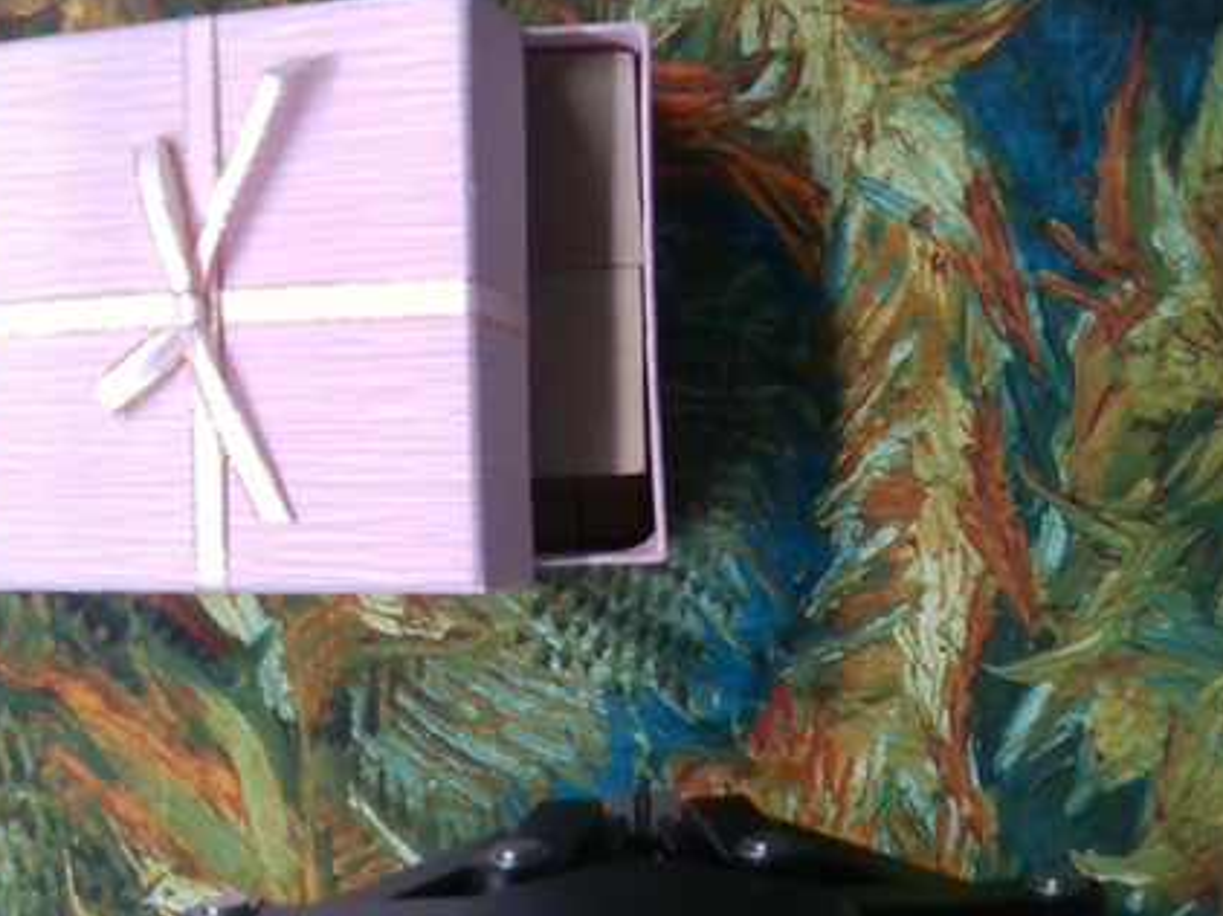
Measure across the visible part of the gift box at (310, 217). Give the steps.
Real size ≈ 14.8 cm
Edges: (303, 6), (323, 588)
Size in pixels = sqrt((323 - 303)^2 + (588 - 6)^2) = 582 px
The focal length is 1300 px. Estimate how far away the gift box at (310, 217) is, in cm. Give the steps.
Depth = focal length * real size / size in pixels = 1300 * 14.8 / 582 = 33.1 cm
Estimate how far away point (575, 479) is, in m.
0.377
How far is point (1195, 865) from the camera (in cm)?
42.9
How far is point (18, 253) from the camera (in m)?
0.358
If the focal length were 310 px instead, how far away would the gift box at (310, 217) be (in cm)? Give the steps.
Depth = focal length * real size / size in pixels = 310 * 14.8 / 582 = 7.9 cm
